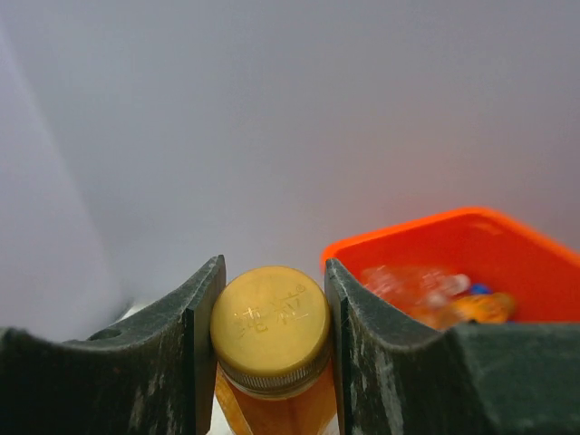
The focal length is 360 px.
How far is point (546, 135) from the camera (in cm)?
53.1
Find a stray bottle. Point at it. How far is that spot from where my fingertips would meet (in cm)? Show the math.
Where the fingertips would meet: at (278, 266), depth ≈ 14.9 cm
Stray bottle: at (270, 314), depth ≈ 11.2 cm
Ahead = object depth - fingertip depth = 11.2 - 14.9 = -3.7 cm
Right of the fingertips ≈ -0.1 cm
Down from the fingertips ≈ 1.0 cm
Distance = √(ahead² + right² + down²) = √((-3.7)² + (-0.1)² + 1.0²) = 3.8 cm
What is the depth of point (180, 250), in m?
0.897
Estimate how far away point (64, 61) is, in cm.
70.1
